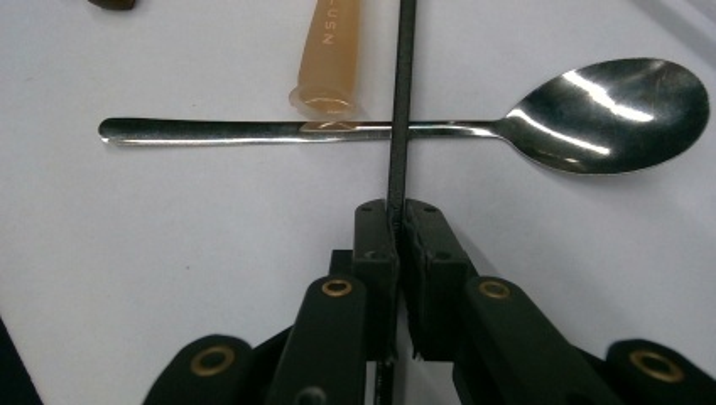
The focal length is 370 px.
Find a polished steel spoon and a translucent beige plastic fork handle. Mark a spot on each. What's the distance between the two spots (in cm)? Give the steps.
Polished steel spoon: at (615, 117), depth ~ 10.5 cm
Translucent beige plastic fork handle: at (321, 97), depth ~ 11.0 cm
Gap in the image plane ~ 8.5 cm
Depth gap = 11.0 - 10.5 = 0.5 cm
Straight-line distance = sqrt(gap in the image plane**2 + depth gap**2) = sqrt(8.5**2 + 0.5**2) = 8.5 cm
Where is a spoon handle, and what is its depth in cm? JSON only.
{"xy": [122, 130], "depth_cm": 12.4}
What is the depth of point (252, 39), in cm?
13.3
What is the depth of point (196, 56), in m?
0.132
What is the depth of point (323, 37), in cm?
11.3
